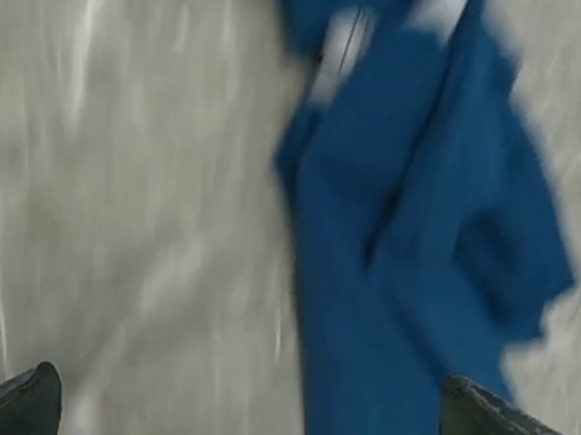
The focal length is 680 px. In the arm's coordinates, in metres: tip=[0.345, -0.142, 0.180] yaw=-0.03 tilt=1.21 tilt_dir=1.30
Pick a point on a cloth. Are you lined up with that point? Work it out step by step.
Cloth: pixel (434, 260)
Spot straight below the gripper: (58, 428)
Error right in the image: about 0.169 m
Error up in the image: about 0.091 m
Image right, in the arm's axes = (cos(yaw), sin(yaw)) = (cos(-0.03), sin(-0.03)) = (1.000, -0.030)
Image up, in the arm's axes = (-sin(yaw), cos(yaw)) = (0.030, 1.000)
Move = error right * image right + error up * image up = 0.169 * (1.000, -0.030) + 0.091 * (0.030, 1.000) = (0.172, 0.086) m
Goal = tip + move = (0.345, -0.142) + (0.172, 0.086) = (0.517, -0.056) m
Distance to move = sqrt(0.172^2 + 0.086^2) = 0.192 m
Lined up (within 0.02 m)? 0.192 >= 0.02, so no
